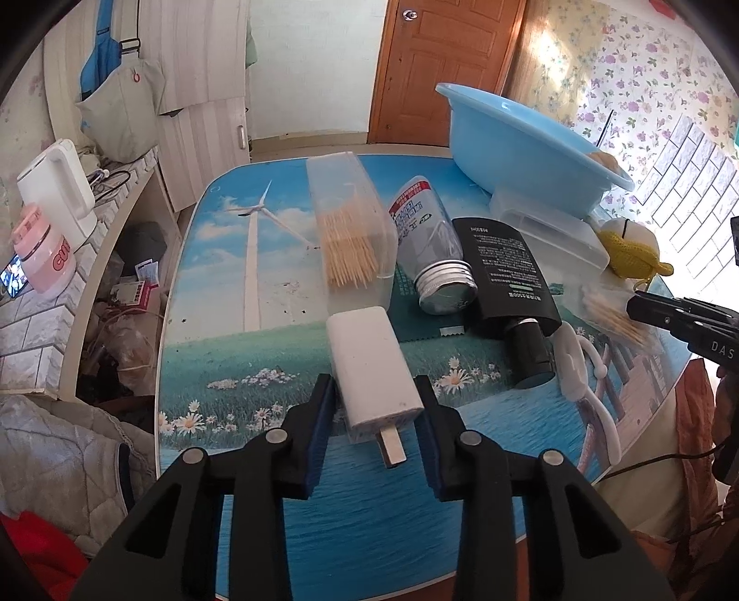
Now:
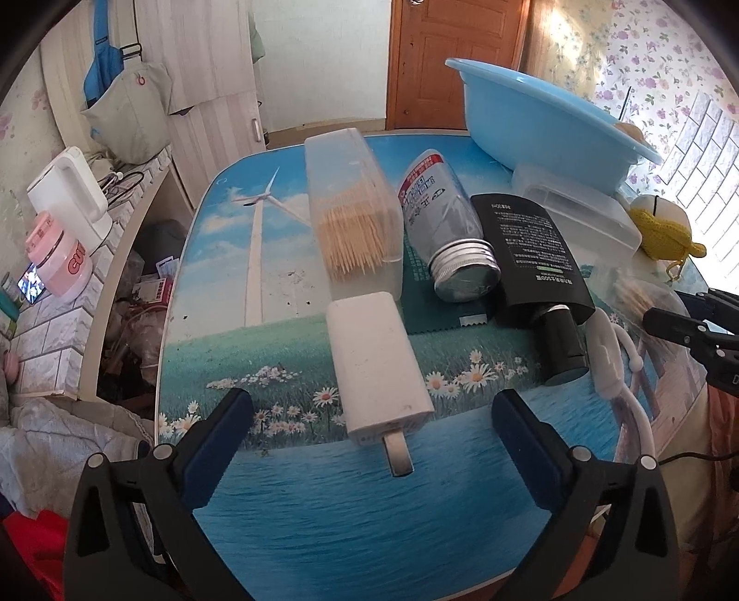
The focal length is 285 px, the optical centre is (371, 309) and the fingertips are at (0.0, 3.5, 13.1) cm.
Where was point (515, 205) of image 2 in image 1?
[492, 228]
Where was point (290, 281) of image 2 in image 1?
[286, 291]
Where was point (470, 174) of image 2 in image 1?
[451, 196]
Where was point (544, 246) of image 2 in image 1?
[517, 266]
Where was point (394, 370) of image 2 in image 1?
[390, 373]
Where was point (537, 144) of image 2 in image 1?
[516, 170]
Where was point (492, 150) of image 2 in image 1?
[473, 174]
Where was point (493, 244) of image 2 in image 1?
[471, 265]
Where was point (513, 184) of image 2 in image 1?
[491, 207]
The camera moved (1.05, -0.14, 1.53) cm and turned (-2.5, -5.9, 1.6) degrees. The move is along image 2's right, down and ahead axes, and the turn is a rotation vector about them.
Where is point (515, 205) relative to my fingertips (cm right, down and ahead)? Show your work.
Same point in image 1: (492, 228)
Lens distortion: too large to triangulate
Depth ~ 15.6 cm
Right of the camera ~ 9.2 cm
Down from the camera ~ -6.7 cm
Offset = (right, down, depth) - fingertips = (9.2, -6.7, 15.6) - (0.0, 3.5, 13.1) = (9.2, -10.2, 2.5) cm
If I closed now, would that point be between the fingertips? no
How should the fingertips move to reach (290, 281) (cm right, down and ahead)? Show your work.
Same point in image 1: (286, 291)
Lens distortion: small
Corrected for the turn = (286, 291) rotated by (2.5, 5.9, -1.6) degrees = (316, 281)
Disparity in x = 316 - 290 = 26 px
Pixels from centre = 316 - 371 = -55 px
Depth = (focal length * move right - pixels from centre * move ahead) / disparity = (285 * 1.05 - (-55) * 1.53) / 26 = (299.25 - (-84.15)) / 26 = 383.4 / 26 = 14.7 cm
Right of the camera = (x - centre x) * depth / focal length = (290 - 371) * 14.7 / 285 = -4.2 cm
Down from the camera = (y - centre y) * depth / focal length = (281 - 309) * 14.7 / 285 = -1.4 cm
Offset = (right, down, depth) - fingertips = (-4.2, -1.4, 14.7) - (0.0, 3.5, 13.1) = (-4.2, -4.9, 1.6) cm
If I closed now, would that point be between the fingertips? no
